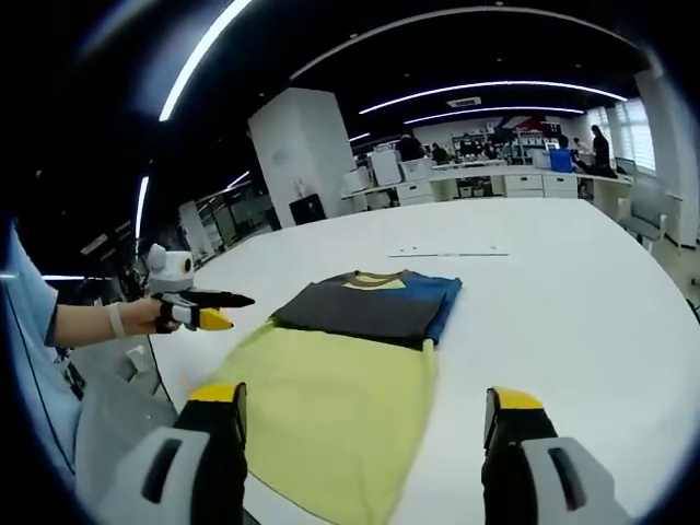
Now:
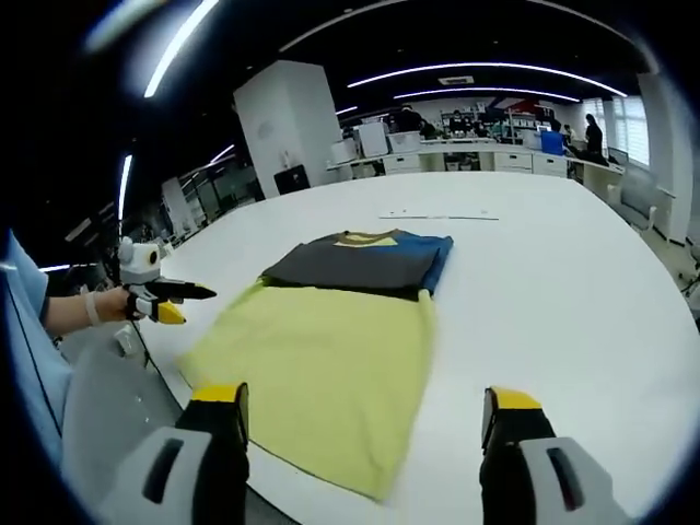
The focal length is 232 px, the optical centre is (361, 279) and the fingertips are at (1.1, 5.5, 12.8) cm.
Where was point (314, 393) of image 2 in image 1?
[317, 438]
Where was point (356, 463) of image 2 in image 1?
[351, 506]
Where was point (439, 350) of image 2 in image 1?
[439, 401]
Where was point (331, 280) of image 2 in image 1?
[339, 325]
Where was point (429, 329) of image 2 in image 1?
[430, 381]
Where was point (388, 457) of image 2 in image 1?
[381, 504]
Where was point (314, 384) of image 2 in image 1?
[317, 430]
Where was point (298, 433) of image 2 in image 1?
[300, 475]
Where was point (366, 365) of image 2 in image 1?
[368, 415]
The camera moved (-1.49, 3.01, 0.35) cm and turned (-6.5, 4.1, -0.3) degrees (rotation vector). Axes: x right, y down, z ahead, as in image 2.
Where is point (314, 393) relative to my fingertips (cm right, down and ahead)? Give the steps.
Match in image 1: (317, 438)
Lens distortion: too large to triangulate
Estimated depth ≈ 20.7 cm
Right of the camera ≈ -4.7 cm
Down from the camera ≈ 11.3 cm
From the fingertips = (right, down, depth) − fingertips = (-4.7, 11.3, 20.7) − (1.1, 5.5, 12.8) = (-5.8, 5.8, 7.9) cm
Between the fingers? no
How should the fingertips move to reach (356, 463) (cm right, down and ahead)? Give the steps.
Match in image 1: (351, 506)
Lens distortion: too large to triangulate
Estimated depth ≈ 14.1 cm
Right of the camera ≈ -0.4 cm
Down from the camera ≈ 14.6 cm
From the fingertips = (right, down, depth) − fingertips = (-0.4, 14.6, 14.1) − (1.1, 5.5, 12.8) = (-1.5, 9.1, 1.3) cm
Between the fingers? no
